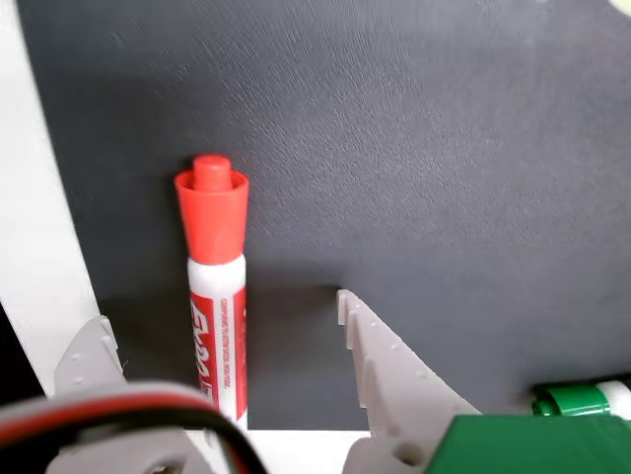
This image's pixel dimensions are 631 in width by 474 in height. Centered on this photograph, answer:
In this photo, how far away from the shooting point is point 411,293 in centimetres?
11.9

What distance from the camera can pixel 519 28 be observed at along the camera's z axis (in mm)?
75

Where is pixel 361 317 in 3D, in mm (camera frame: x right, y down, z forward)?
(21, 32, 97)

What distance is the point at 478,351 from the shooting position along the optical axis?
13.7cm

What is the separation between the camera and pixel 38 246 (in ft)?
0.341

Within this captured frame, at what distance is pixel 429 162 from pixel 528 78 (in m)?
0.040

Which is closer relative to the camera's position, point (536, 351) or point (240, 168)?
point (240, 168)

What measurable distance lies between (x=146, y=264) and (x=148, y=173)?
42 millimetres

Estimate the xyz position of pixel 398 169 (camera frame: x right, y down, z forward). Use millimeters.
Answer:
(35, -26, 93)

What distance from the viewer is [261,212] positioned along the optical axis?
100 millimetres

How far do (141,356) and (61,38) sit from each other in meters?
0.145

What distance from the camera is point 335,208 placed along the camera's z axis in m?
0.101

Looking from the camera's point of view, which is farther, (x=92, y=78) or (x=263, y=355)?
(x=263, y=355)

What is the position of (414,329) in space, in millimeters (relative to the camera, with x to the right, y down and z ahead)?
(56, 49, 129)

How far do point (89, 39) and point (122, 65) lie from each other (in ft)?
0.038

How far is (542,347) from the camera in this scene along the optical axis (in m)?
0.136

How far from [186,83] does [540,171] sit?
13.3cm

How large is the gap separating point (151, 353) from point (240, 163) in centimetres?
11.8

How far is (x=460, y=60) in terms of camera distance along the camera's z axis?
0.079 m

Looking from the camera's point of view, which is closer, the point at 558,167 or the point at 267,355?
the point at 558,167

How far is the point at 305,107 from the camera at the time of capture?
8.5 centimetres
